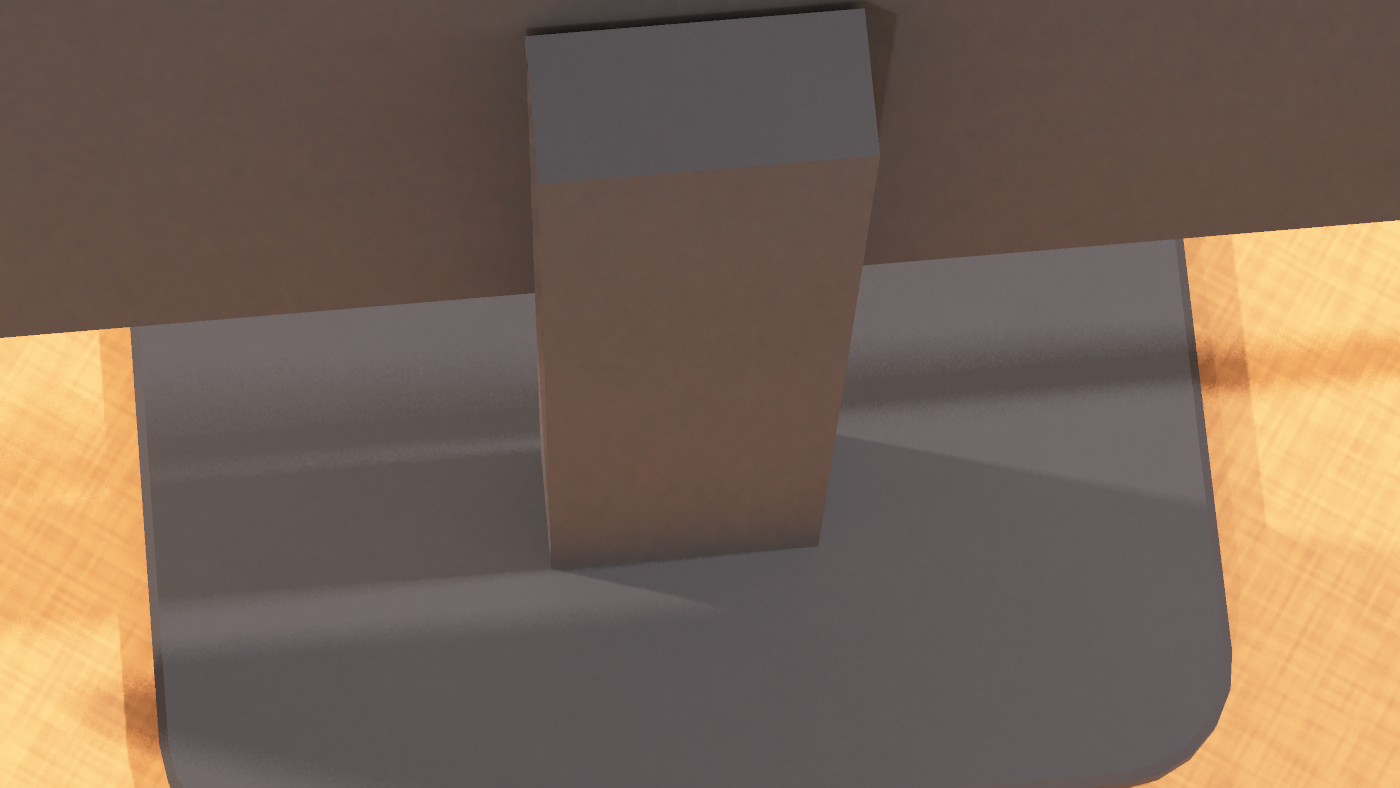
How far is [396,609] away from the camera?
119.0cm

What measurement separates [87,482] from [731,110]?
12.11 inches

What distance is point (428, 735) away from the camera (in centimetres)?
118.3

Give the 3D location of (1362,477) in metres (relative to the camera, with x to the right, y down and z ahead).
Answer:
(0.138, 0.017, 1.211)

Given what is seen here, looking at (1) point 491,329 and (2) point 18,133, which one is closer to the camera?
(2) point 18,133

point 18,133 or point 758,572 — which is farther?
point 758,572

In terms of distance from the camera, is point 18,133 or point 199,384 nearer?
point 18,133

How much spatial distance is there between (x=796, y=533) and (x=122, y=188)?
22.5cm

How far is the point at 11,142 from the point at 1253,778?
0.341m

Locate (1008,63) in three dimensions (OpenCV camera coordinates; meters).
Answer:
(0.052, -0.056, 0.981)

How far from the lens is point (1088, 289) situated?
3.970 ft

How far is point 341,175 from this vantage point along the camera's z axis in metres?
1.007

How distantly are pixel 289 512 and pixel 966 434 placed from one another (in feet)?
0.460

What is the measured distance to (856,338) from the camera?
1.206 metres

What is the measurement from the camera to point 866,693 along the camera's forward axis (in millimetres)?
1187

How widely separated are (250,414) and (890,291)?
0.135m

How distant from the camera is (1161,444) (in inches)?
47.31

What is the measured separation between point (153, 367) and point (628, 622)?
0.367ft

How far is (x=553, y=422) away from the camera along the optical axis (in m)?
1.078

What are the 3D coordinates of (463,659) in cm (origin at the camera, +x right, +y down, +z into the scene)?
(-4.8, 5.4, 118.8)

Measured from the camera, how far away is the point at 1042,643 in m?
1.190
